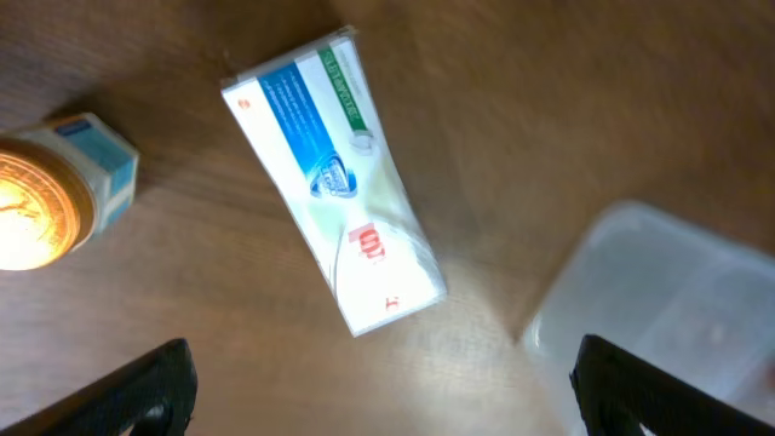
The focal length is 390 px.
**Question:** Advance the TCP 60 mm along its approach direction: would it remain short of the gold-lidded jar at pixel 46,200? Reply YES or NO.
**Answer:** NO.

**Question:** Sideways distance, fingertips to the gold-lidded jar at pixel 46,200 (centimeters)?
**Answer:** left 10.5

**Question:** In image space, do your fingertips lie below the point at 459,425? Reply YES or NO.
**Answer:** NO.

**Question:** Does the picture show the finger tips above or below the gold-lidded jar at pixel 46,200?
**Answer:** Below.

